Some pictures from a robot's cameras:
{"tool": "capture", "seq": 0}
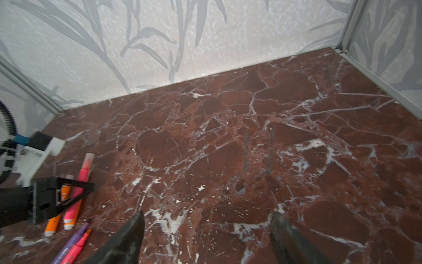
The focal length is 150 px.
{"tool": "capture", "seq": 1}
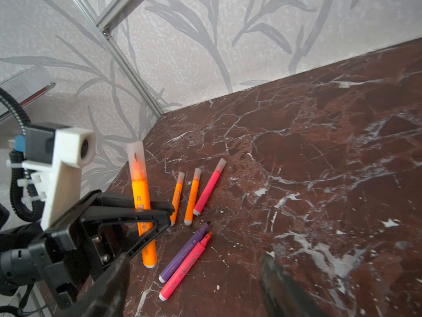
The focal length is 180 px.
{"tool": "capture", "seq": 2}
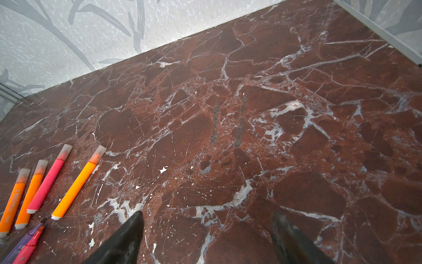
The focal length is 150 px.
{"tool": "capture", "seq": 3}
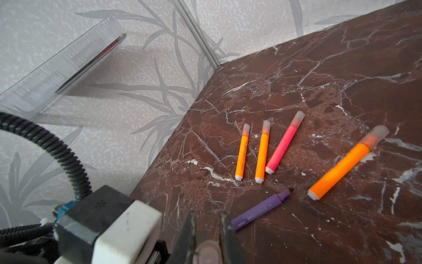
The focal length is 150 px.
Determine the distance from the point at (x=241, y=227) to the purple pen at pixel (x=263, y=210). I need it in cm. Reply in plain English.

The distance separating the point at (x=241, y=227) and the purple pen at pixel (x=263, y=210) is roughly 4.7 cm.

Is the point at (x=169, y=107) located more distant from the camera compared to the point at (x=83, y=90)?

yep

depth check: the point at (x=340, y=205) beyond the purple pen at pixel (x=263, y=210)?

nope

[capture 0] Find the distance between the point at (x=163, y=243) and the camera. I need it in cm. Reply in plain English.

From the lens, the point at (x=163, y=243) is about 24.8 cm away.

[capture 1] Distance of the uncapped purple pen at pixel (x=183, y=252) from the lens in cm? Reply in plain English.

The uncapped purple pen at pixel (x=183, y=252) has a depth from the camera of 30.2 cm.

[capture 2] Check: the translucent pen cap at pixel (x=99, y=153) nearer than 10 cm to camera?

nope

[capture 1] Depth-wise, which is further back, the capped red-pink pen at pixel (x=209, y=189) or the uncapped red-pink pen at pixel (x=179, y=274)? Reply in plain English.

In terms of distance to the camera, between the capped red-pink pen at pixel (x=209, y=189) and the uncapped red-pink pen at pixel (x=179, y=274) the larger belongs to the capped red-pink pen.

